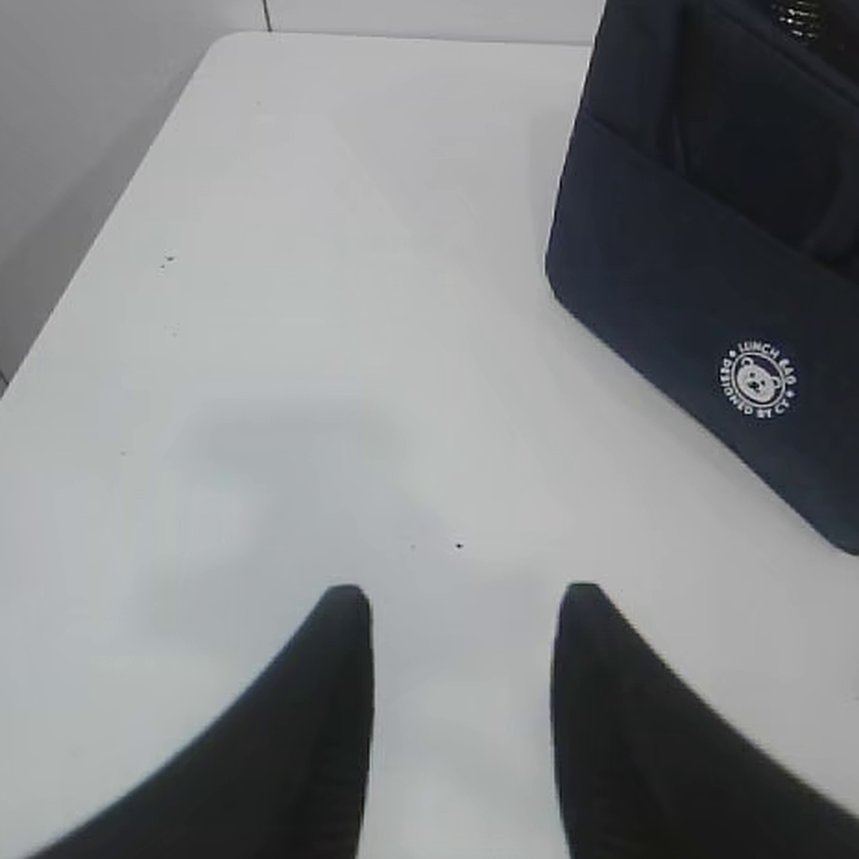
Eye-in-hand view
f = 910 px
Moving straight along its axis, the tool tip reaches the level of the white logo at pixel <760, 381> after 24 centimeters.
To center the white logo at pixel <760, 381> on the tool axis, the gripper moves 12 centimeters to the right and 5 centimeters down.
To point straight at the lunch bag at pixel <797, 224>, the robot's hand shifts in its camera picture up.
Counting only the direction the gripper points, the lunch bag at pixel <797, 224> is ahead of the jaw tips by 23 centimeters.
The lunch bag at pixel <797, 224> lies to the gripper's right.
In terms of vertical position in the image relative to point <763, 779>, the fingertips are further up.
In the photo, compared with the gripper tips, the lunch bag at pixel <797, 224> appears higher.
